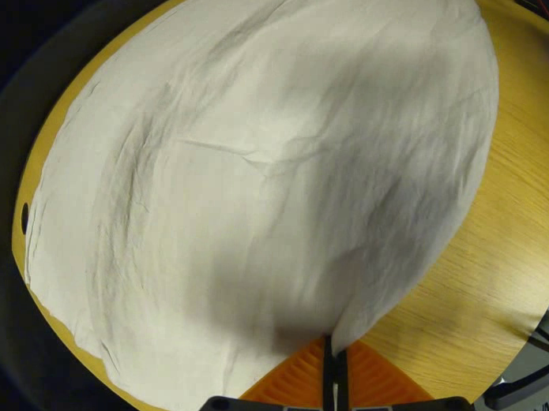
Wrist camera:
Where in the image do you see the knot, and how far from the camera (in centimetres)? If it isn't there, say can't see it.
can't see it
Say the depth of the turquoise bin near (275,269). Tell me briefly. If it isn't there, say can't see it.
can't see it
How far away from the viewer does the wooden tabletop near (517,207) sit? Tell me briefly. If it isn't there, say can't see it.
The depth is 10.4 cm.
